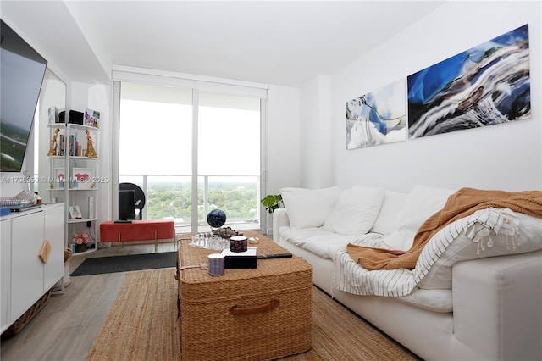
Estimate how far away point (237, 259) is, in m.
1.539
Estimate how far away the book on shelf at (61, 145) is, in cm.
343.0
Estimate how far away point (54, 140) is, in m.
3.355
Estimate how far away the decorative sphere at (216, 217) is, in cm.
227.9
